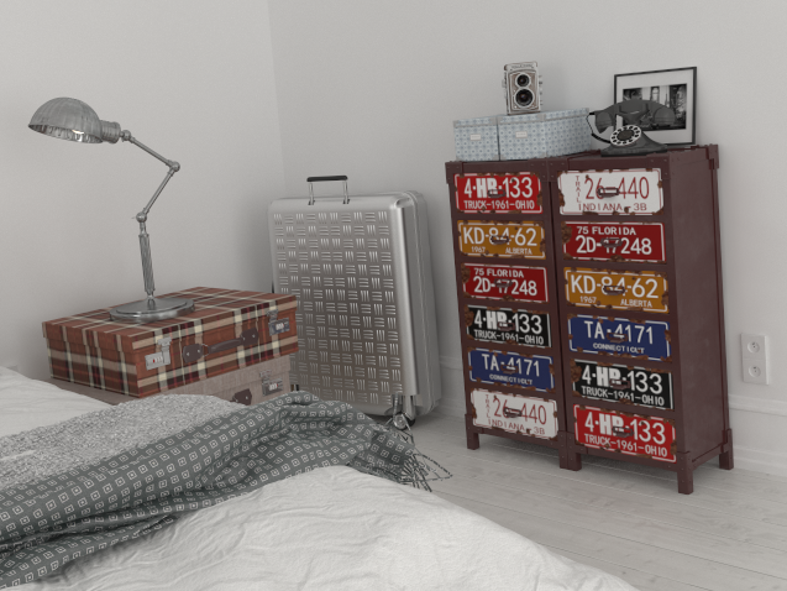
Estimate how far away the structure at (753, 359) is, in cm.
308.5
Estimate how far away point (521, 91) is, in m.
3.30
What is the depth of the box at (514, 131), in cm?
338.2
